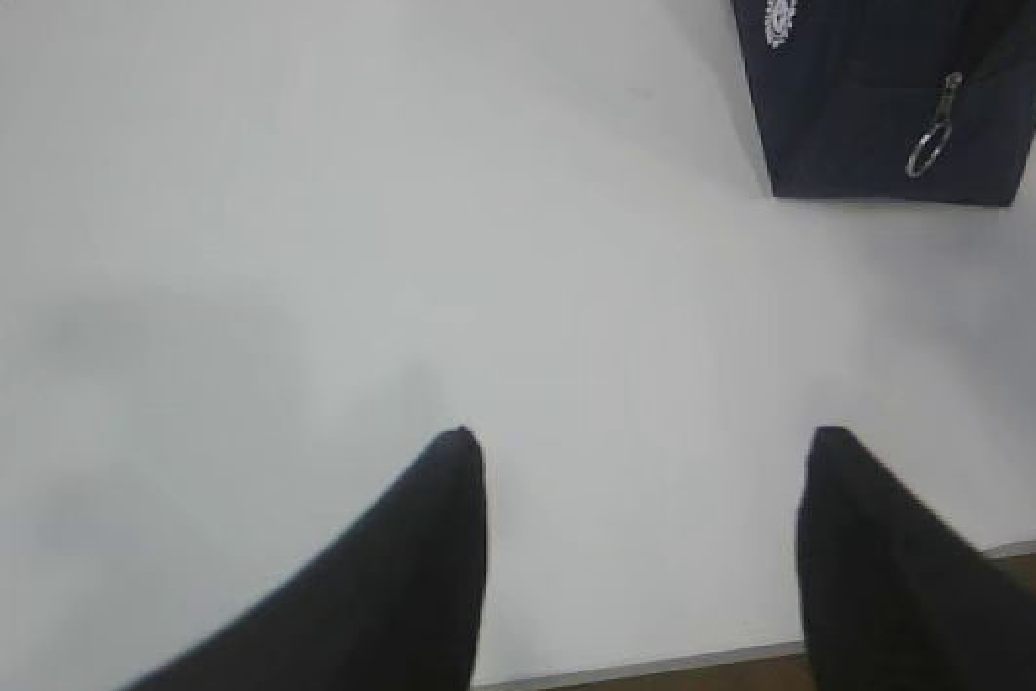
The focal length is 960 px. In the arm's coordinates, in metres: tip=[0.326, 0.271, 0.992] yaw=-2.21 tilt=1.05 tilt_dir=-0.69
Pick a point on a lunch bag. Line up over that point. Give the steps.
Lunch bag: at (917, 24)
Spot straight below the gripper: below the picture
Offset right in the picture: about 0.123 m
Offset up in the picture: about 0.265 m
Picture right, in the arm's axes = (cos(yaw), sin(yaw)) = (cos(-2.21), sin(-2.21)) = (-0.597, -0.803)
Picture up, in the arm's axes = (-sin(yaw), cos(yaw)) = (0.803, -0.597)
Move = offset right * picture right + offset up * picture up = 0.123 * (-0.597, -0.803) + 0.265 * (0.803, -0.597) = (0.139, -0.257) m
Goal = tip + move = (0.326, 0.271) + (0.139, -0.257) = (0.465, 0.014) m
Distance to move = sqrt(0.139^2 + (-0.257)^2) = 0.292 m
Lined up to begin with (within 0.02 m)? 0.292 >= 0.02, so no
